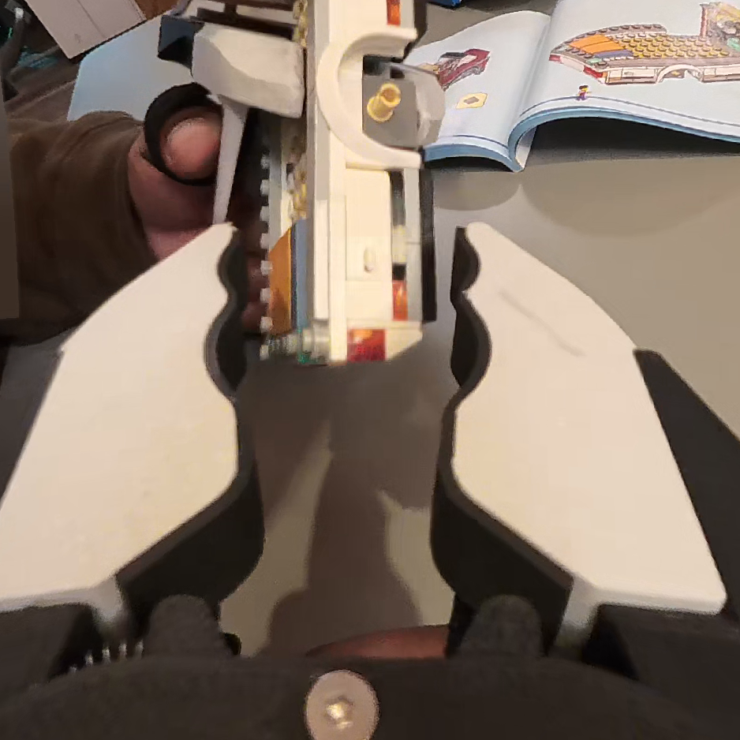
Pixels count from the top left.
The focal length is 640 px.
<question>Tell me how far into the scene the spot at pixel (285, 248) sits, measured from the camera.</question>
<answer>0.152 m</answer>
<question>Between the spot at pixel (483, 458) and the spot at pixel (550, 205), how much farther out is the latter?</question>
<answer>0.198 m</answer>
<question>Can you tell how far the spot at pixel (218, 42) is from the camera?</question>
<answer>0.154 m</answer>
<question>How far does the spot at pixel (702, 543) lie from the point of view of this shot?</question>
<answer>0.071 m</answer>
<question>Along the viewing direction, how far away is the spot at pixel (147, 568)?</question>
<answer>0.068 m</answer>
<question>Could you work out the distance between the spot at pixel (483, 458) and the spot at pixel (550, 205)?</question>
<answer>0.226 m</answer>
